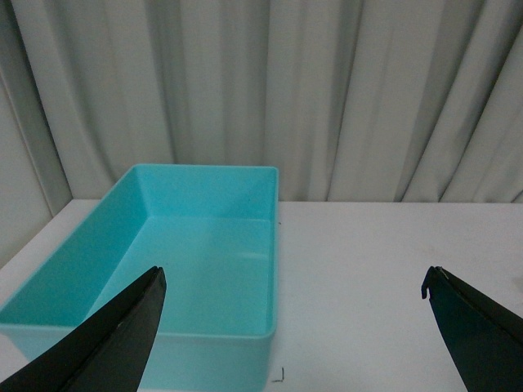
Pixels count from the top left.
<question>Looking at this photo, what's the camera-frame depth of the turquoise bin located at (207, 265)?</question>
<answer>46.8 cm</answer>
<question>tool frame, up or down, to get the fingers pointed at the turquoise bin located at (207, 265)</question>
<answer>down</answer>
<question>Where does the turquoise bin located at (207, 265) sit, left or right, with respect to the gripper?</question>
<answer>left</answer>
